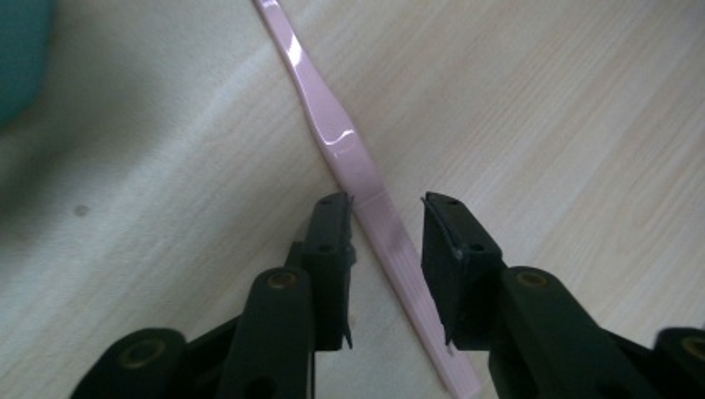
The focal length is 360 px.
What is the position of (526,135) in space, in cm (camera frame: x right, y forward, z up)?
(6.6, 13.7, 2.5)

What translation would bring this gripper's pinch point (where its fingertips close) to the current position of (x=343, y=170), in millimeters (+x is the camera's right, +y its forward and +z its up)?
(-13, 3, 17)

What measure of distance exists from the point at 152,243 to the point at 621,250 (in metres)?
0.183

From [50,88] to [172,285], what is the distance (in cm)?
6.1

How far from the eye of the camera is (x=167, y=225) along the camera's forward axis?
0.103m

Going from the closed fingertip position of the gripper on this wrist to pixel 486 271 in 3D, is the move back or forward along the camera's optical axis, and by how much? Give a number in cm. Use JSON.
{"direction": "back", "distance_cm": 4.3}

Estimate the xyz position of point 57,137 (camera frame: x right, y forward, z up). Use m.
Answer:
(-0.077, 0.094, 0.016)

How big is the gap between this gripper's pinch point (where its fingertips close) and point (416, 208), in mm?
18

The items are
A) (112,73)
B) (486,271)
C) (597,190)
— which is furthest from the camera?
(597,190)

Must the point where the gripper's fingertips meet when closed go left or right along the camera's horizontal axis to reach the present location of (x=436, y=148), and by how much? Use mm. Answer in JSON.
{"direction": "right", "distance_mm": 20}

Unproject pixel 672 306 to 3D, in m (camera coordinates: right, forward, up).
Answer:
(0.151, 0.170, -0.051)

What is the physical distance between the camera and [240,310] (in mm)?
111

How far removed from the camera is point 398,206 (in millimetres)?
124

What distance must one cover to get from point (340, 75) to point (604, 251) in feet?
0.440

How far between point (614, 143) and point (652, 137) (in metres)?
0.023

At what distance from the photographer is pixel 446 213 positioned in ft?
0.279

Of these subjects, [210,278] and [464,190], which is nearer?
[210,278]

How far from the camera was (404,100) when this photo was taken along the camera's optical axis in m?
0.122

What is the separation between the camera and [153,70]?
0.325 feet

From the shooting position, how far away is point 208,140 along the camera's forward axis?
0.105 meters

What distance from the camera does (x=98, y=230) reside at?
9.8cm

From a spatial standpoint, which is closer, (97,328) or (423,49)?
(97,328)

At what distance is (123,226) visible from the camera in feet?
0.328

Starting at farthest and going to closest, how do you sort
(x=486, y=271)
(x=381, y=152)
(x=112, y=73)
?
1. (x=381, y=152)
2. (x=112, y=73)
3. (x=486, y=271)

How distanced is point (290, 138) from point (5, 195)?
0.074 meters

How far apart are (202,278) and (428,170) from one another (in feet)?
0.266
